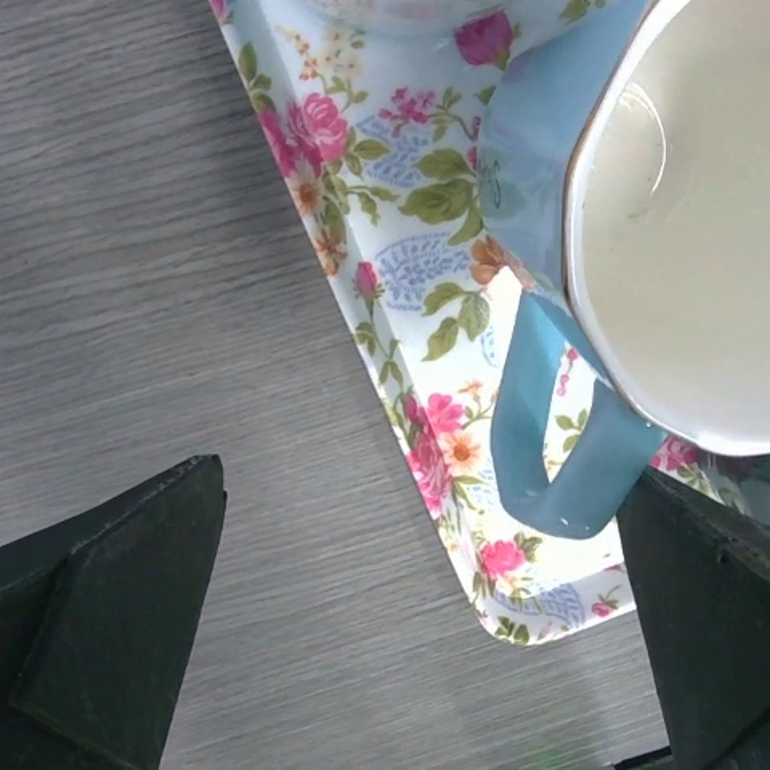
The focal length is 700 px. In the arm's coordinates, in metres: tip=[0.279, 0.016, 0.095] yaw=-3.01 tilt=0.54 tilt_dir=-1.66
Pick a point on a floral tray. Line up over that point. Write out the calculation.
Floral tray: pixel (371, 100)
Spot straight below the gripper: (391, 372)
Error right in the picture ≈ -0.004 m
Error up in the picture ≈ 0.078 m
Picture right, in the arm's axes = (cos(yaw), sin(yaw)) = (cos(-3.01), sin(-3.01)) = (-0.991, -0.131)
Picture up, in the arm's axes = (-sin(yaw), cos(yaw)) = (0.131, -0.991)
Move = error right × picture right + error up × picture up = -0.004 × (-0.991, -0.131) + 0.078 × (0.131, -0.991) = (0.014, -0.077) m
New position = tip + move = (0.279, 0.016) + (0.014, -0.077) = (0.293, -0.061) m
Length of the move = √(0.014² + (-0.077)²) = 0.078 m
Lined up already (within 0.02 m)? 0.078 ≥ 0.02, so no
